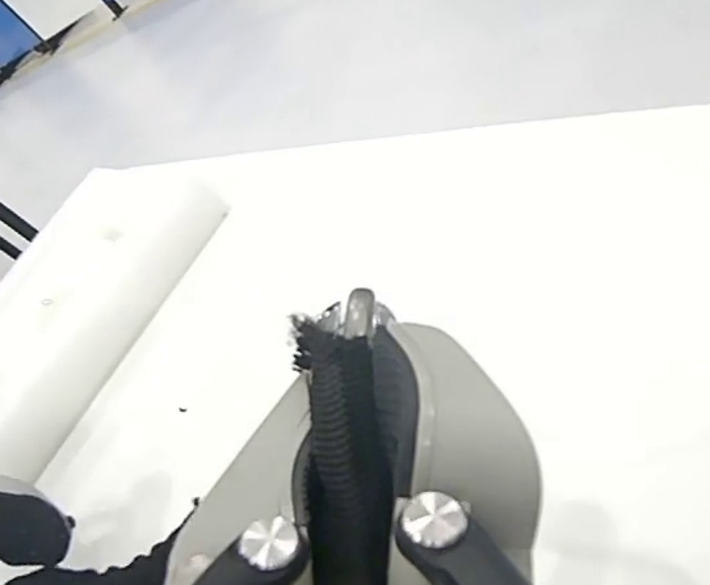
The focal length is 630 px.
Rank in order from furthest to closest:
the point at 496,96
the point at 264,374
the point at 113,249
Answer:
the point at 496,96, the point at 113,249, the point at 264,374

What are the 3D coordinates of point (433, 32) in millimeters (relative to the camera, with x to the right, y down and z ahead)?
(207, -718, 1832)

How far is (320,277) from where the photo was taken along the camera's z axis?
0.403 metres

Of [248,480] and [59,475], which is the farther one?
[59,475]

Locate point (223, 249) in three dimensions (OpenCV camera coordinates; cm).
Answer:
(-10.5, -3.1, 49.4)

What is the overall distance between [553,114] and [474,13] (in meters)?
0.585

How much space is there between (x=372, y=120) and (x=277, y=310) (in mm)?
1351

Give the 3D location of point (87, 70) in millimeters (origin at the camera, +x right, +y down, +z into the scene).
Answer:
(-1683, -1364, 4085)

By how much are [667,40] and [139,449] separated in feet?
4.338

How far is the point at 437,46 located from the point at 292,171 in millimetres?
1407

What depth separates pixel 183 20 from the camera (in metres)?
3.398

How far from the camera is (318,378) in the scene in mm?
106

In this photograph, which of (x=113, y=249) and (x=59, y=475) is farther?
(x=113, y=249)

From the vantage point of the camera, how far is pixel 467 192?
37.1 cm

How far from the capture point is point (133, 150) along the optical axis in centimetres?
264.1

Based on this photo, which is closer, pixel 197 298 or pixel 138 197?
pixel 197 298

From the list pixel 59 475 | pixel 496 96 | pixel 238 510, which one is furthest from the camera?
pixel 496 96

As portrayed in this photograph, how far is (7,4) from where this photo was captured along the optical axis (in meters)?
4.533

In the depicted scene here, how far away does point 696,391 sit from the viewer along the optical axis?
22.6 centimetres

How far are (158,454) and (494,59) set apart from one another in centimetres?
145.6

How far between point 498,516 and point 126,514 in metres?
0.336

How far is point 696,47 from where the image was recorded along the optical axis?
123.9 cm

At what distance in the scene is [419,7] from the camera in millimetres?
1988
